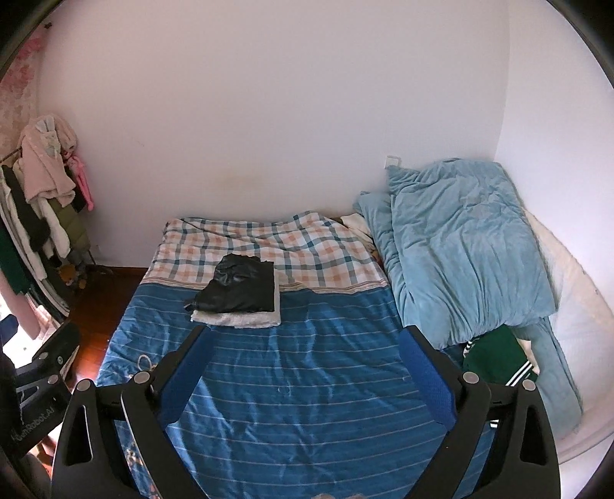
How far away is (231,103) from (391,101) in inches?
31.95

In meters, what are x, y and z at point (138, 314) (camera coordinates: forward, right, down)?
(0.775, -0.700, 0.238)

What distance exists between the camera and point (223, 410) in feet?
1.861

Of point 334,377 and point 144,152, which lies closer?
point 334,377

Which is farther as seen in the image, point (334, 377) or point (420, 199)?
point (420, 199)

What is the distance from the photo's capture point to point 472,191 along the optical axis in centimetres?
101.2

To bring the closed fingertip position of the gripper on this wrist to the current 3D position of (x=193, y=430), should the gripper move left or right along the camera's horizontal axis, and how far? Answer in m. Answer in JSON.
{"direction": "left", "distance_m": 0.335}

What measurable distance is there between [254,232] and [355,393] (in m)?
0.954

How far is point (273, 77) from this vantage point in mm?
873

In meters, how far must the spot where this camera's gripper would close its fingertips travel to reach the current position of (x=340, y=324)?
0.760

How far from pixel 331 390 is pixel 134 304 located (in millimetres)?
869

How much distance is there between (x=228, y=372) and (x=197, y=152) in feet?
3.547

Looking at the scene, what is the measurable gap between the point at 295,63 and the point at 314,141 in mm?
429

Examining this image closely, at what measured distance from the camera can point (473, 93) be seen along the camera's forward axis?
0.858 metres

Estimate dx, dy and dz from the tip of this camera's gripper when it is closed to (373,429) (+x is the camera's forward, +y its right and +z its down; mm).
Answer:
(412, 198, 475)

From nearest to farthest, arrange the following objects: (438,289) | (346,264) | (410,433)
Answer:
(410,433)
(438,289)
(346,264)

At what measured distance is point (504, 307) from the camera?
67.3cm

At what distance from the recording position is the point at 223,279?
0.849 metres

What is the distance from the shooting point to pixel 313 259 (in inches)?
43.59

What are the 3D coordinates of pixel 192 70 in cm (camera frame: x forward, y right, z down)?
(78.5, -56.7, -93.1)

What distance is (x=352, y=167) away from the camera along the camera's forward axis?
47.35 inches

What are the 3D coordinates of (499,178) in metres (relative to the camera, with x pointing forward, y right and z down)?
(0.997, 1.161, -0.479)

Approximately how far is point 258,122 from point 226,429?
4.186 feet

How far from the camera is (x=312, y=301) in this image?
0.930m

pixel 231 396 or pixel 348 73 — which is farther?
pixel 348 73

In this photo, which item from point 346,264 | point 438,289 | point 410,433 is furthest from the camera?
point 346,264

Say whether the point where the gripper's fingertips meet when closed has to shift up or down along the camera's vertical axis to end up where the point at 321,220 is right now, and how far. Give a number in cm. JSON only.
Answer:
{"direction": "up", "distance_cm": 24.1}
